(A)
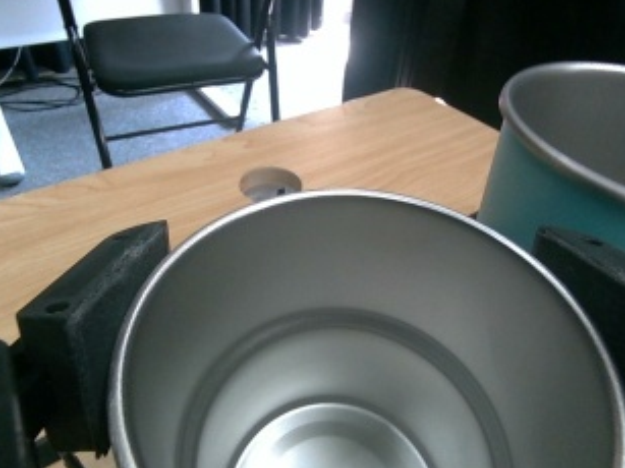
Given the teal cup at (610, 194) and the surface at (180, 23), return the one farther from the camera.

the surface at (180, 23)

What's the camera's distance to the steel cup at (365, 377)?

10.5 centimeters

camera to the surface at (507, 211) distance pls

12.8 centimeters

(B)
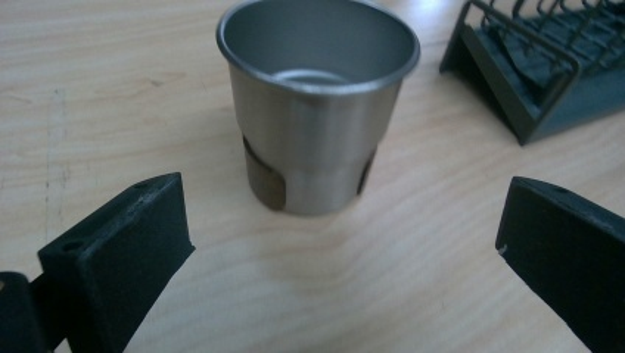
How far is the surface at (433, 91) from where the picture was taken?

24.7 centimeters

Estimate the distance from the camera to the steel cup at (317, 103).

10.7 centimeters

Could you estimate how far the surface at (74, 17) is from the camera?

28.6 centimeters

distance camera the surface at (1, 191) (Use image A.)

125.3 centimeters

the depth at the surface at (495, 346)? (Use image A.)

8.6 centimeters

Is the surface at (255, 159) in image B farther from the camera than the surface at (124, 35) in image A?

no

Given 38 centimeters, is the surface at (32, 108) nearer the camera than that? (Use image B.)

yes

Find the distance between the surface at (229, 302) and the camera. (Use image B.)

13.9 centimeters

